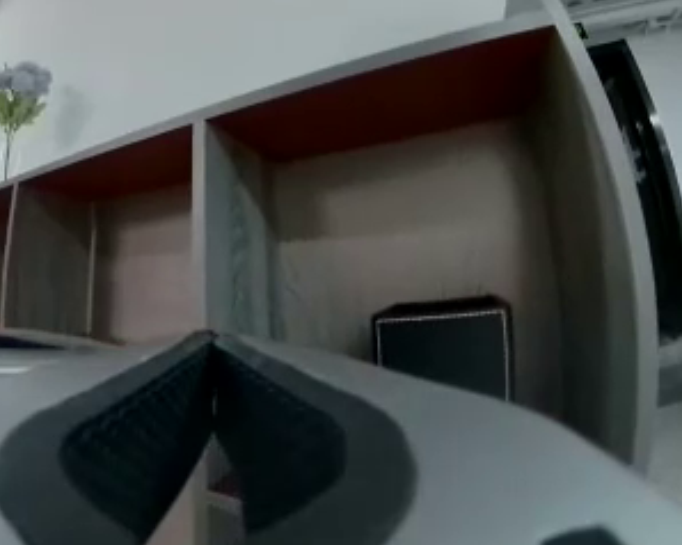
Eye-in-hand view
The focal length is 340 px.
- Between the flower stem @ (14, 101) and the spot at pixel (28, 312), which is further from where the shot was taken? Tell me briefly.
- Looks like the flower stem @ (14, 101).
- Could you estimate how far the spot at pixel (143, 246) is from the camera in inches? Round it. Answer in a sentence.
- Its depth is about 16 inches.
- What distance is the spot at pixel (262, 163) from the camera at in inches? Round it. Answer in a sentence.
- It's 13 inches away.
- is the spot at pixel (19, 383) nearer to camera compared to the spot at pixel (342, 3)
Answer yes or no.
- yes
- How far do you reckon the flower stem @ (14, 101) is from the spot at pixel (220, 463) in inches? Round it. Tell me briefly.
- About 27 inches.
